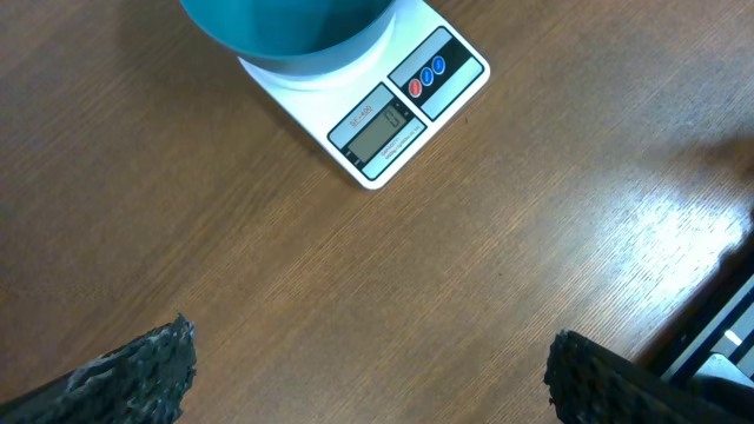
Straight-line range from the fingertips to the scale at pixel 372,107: 26.1 centimetres.
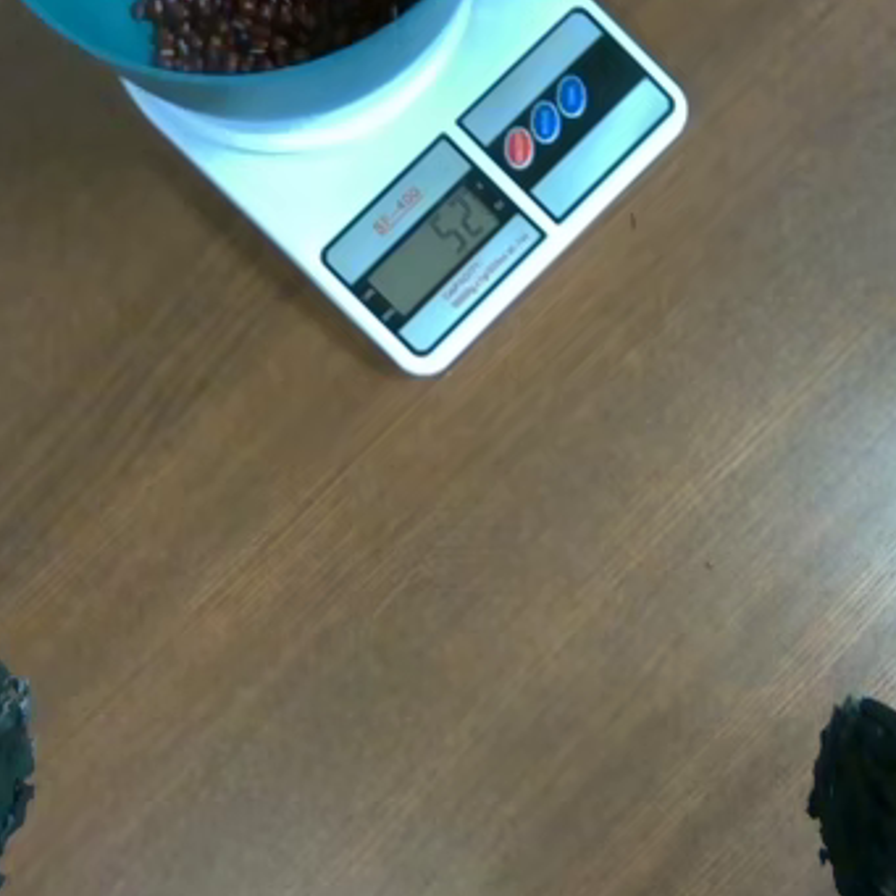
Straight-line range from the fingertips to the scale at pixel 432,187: 26.2 centimetres.
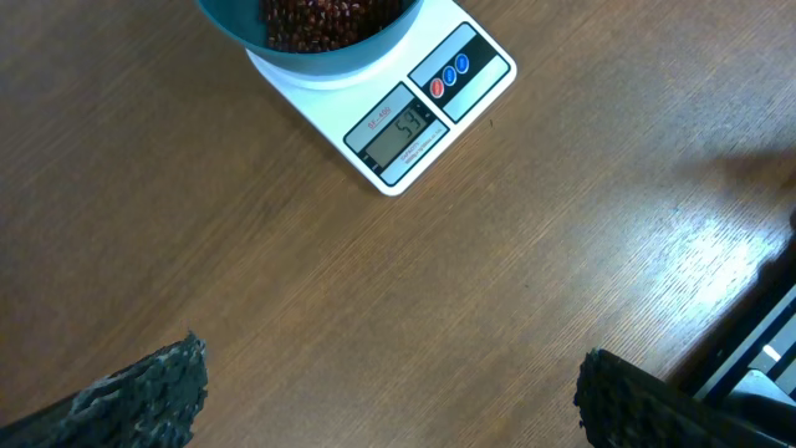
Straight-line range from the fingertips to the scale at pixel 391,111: 25.9 centimetres.
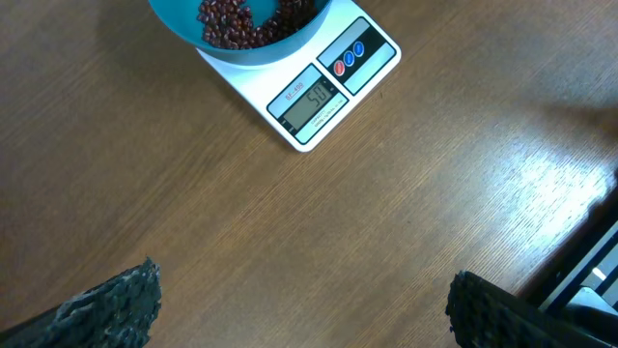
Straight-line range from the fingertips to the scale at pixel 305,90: 25.7 centimetres.
